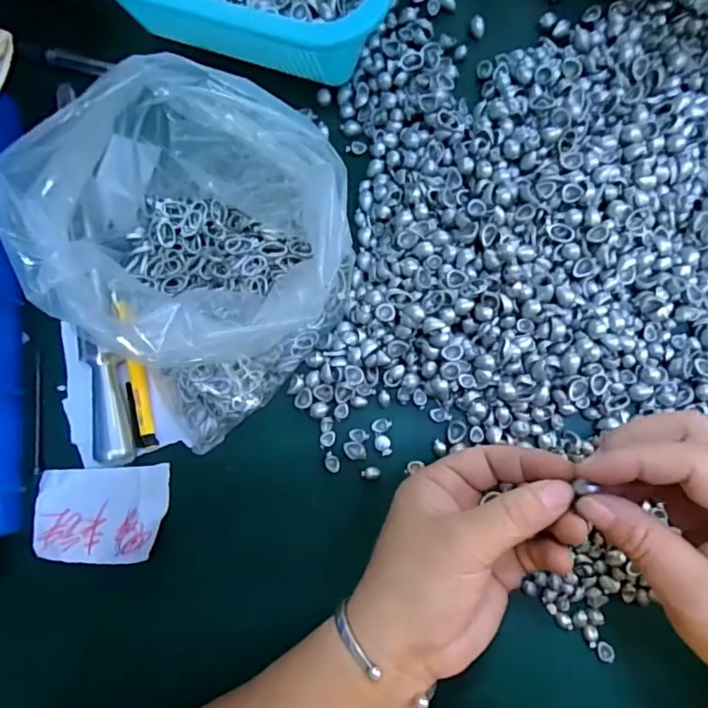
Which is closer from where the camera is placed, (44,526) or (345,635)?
(345,635)

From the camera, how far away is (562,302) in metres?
0.305

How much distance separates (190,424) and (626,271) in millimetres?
262

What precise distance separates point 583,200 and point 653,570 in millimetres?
203

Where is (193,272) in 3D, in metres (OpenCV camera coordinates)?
(-0.087, -0.043, 0.311)

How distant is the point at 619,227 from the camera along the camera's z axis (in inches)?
12.36

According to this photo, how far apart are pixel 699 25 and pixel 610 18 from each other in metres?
0.050

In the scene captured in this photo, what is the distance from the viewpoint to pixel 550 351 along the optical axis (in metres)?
0.306

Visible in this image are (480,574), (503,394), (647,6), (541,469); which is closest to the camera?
(480,574)

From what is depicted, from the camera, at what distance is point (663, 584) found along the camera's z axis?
202 millimetres

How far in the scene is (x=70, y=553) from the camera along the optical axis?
0.309 metres

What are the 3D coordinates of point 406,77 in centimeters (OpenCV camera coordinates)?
(3.2, -16.4, 34.6)

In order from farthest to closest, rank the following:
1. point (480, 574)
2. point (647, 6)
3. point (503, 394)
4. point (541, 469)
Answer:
1. point (647, 6)
2. point (503, 394)
3. point (541, 469)
4. point (480, 574)

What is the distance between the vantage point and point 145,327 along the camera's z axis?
9.55 inches

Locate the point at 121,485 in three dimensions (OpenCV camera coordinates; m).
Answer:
(-0.134, 0.077, 0.318)

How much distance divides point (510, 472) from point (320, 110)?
250mm

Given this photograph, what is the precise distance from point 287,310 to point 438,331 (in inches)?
3.37

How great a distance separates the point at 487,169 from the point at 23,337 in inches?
11.46

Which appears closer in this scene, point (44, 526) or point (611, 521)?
point (611, 521)

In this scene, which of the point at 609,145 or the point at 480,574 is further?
the point at 609,145

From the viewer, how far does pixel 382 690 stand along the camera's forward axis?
222 millimetres

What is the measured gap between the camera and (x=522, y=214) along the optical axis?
317 mm

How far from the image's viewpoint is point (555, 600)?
0.920ft
